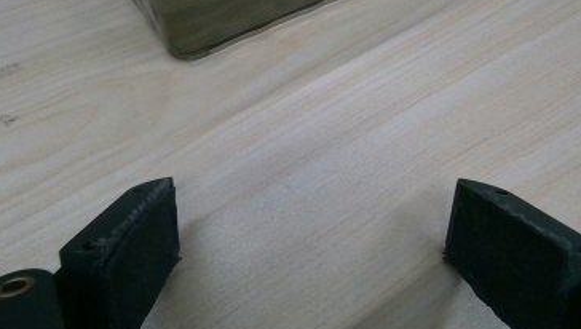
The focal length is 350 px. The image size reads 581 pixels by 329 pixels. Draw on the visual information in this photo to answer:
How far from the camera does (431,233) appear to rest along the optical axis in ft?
0.367

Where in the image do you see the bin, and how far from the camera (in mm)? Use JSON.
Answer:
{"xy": [184, 31], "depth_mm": 140}

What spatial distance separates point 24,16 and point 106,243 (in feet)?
0.529

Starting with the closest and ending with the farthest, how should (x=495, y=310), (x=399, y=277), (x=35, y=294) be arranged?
(x=35, y=294), (x=495, y=310), (x=399, y=277)

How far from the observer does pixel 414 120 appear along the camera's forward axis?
134 millimetres

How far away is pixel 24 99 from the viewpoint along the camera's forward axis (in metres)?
0.138

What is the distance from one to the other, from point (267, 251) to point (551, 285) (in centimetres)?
7.2

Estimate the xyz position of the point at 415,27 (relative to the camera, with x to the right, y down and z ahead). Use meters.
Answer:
(0.057, -0.062, 0.159)

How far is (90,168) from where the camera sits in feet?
0.403

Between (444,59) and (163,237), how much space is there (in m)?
0.133

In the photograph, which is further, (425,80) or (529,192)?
(425,80)

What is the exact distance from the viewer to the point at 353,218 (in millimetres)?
115

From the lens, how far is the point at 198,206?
116mm

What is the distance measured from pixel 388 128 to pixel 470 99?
0.121 ft

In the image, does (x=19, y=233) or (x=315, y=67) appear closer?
(x=19, y=233)

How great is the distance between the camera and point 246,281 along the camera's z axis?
4.11 inches

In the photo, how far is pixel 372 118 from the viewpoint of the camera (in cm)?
13.4

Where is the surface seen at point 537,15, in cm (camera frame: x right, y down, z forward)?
(11.4, -6.9, 16.4)
